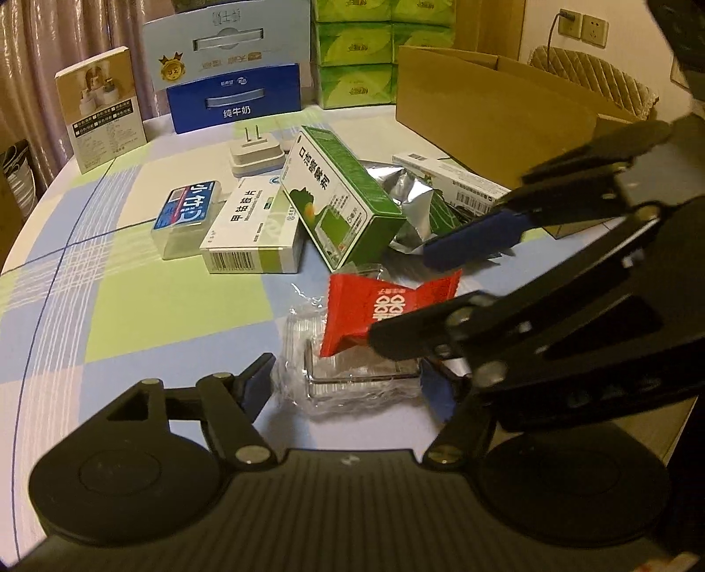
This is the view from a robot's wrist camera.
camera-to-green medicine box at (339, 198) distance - 20.4 cm
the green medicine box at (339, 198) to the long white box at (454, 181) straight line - 12.3 cm
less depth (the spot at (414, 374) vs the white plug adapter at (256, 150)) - the spot at (414, 374)
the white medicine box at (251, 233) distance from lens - 23.0 cm
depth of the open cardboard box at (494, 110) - 28.6 cm
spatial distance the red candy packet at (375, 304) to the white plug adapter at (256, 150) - 26.8 cm
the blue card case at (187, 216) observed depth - 24.2 cm
